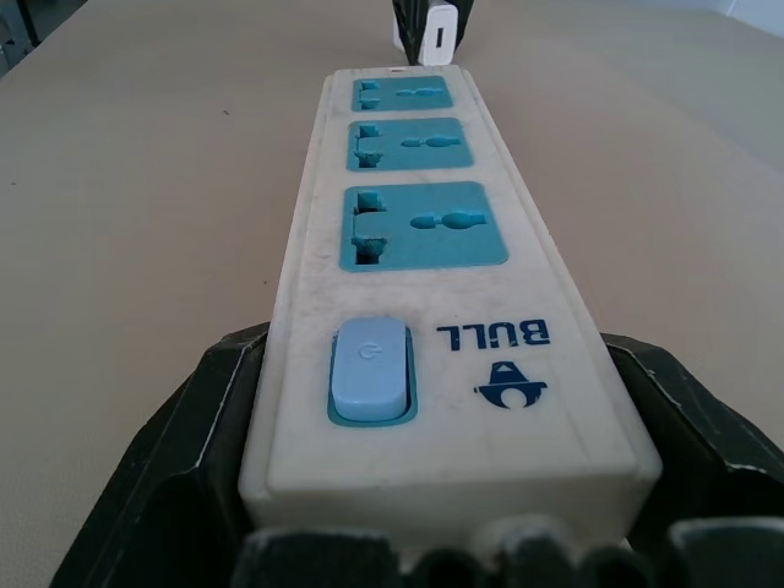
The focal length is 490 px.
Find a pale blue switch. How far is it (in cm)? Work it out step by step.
Location: (369, 361)
Edges: (332, 369), (406, 369)
Size in the image = 406 - 332 = 74 px
Actual size ~ 1.1 cm
Depth = focal length * actual size / size in the image = 490 * 1.1 / 74 = 7.3 cm
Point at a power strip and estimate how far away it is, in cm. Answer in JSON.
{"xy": [442, 401], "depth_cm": 7.0}
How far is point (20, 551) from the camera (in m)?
0.098
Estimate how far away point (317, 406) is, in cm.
6.9
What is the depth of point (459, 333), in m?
0.079
